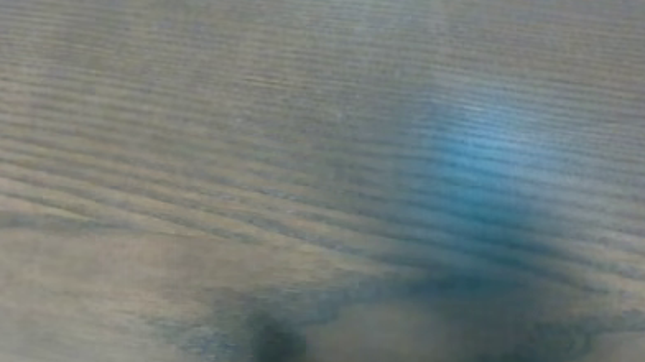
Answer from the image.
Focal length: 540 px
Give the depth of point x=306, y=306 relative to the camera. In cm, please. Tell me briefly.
19.5 cm from the camera.
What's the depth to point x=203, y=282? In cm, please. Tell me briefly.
It's 20.1 cm away.
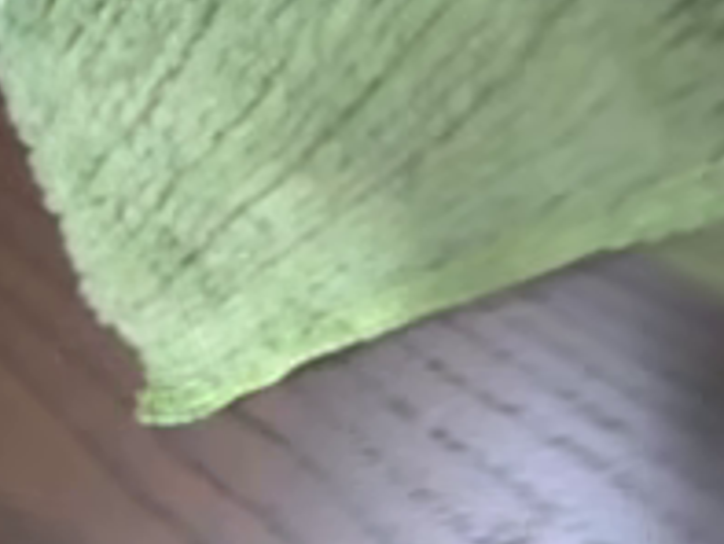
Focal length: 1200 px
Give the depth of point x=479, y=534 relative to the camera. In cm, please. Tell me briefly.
14.8 cm from the camera.
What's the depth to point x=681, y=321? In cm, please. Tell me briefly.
It's 13.5 cm away.
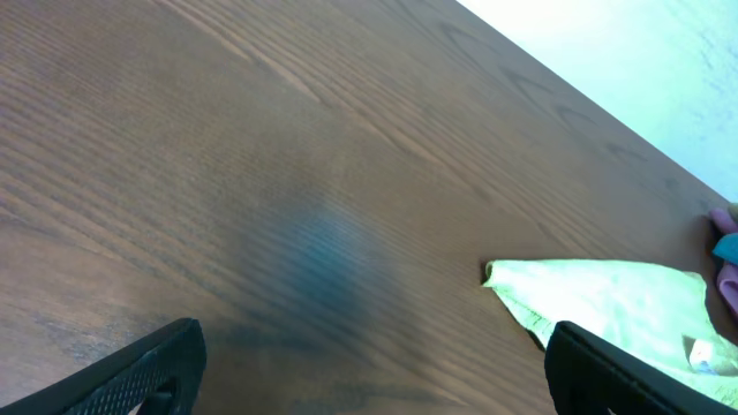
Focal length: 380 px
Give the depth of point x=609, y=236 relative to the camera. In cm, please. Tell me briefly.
42.5 cm from the camera.
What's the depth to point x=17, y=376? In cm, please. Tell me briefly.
It's 15.0 cm away.
